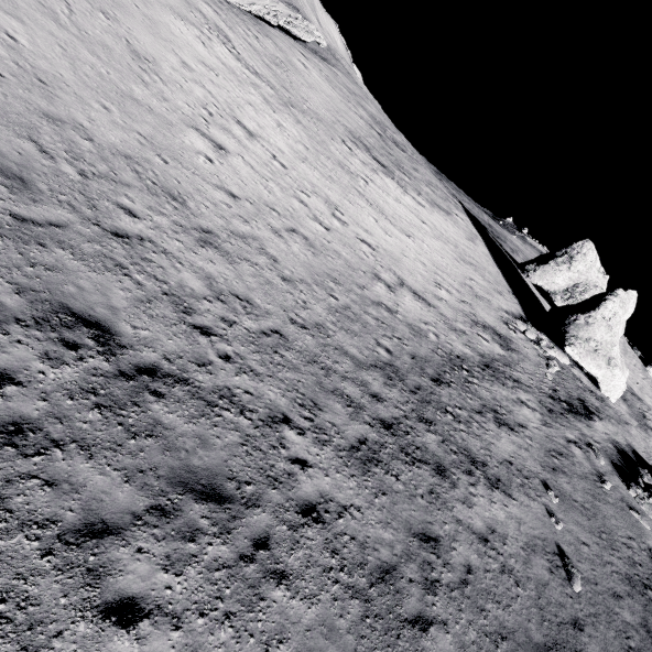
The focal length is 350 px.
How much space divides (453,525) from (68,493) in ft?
30.2

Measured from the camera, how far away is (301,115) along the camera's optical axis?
22262mm

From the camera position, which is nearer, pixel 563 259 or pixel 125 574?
pixel 125 574

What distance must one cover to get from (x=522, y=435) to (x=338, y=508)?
10.9 metres

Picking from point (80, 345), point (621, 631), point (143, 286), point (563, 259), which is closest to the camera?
point (80, 345)

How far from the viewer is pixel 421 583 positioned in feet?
26.3

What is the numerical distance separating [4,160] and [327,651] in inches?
480

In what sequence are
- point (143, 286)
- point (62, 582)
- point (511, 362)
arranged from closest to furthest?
point (62, 582)
point (143, 286)
point (511, 362)

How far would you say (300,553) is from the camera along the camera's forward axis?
22.6 feet

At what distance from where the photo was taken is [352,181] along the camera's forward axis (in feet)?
72.0

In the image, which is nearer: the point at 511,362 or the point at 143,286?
the point at 143,286

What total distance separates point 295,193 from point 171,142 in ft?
18.6

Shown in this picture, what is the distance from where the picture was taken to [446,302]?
19.8m

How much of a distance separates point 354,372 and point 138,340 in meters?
6.56

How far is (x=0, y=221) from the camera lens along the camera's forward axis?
742cm

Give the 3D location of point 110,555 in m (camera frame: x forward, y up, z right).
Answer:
(5.17, -3.36, -3.14)

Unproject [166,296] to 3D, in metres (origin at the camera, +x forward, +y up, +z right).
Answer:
(9.12, 0.74, -4.05)

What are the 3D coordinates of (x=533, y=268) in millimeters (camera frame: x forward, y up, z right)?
(35675, 5887, 21295)

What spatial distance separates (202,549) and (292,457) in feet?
9.11

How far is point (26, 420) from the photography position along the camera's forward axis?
18.6 feet

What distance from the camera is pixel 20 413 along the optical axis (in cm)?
566

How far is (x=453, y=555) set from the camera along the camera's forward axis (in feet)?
29.7

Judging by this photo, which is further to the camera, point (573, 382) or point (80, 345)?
point (573, 382)
